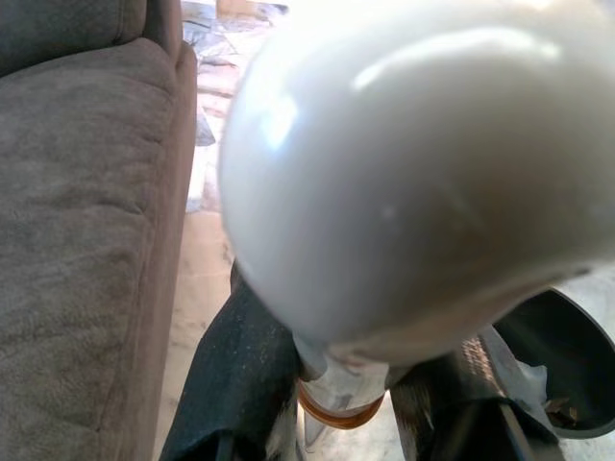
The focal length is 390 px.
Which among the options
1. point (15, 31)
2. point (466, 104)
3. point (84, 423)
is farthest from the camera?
point (15, 31)

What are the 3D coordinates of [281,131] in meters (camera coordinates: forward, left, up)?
(0.067, 0.005, 0.016)

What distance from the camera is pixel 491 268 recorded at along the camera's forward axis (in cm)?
6.4

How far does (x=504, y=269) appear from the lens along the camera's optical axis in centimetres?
6.4

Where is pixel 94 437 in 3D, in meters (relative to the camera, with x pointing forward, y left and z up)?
(0.233, 0.128, -0.124)

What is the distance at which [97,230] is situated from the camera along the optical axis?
32.2cm

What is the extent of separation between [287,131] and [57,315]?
262 mm

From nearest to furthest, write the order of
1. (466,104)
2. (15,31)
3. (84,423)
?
(466,104), (84,423), (15,31)

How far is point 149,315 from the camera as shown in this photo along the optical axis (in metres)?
0.339

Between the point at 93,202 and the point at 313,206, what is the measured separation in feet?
1.111

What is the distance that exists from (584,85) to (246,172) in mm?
57

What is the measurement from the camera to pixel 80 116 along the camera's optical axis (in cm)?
41.6

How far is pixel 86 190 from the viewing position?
34.7 centimetres

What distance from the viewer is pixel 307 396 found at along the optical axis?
9.2cm

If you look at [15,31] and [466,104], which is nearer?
[466,104]

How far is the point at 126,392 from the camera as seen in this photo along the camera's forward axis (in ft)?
0.904

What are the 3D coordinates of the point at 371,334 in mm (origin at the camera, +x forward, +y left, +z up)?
(70, -11, -19)

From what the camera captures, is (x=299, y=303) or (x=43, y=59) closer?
(x=299, y=303)

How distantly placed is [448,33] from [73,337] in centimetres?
28.0

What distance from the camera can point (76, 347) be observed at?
25.2 cm

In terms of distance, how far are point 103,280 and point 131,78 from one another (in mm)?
329

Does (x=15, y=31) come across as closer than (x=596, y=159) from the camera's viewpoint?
No

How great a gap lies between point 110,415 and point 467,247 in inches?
10.68
